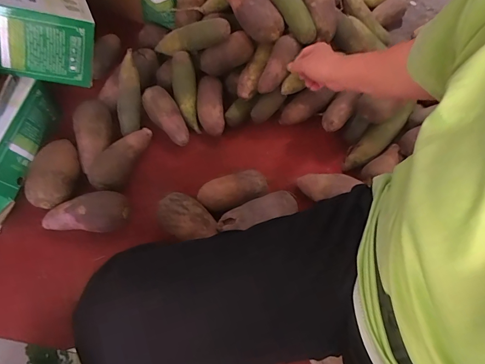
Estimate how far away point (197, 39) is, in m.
0.79
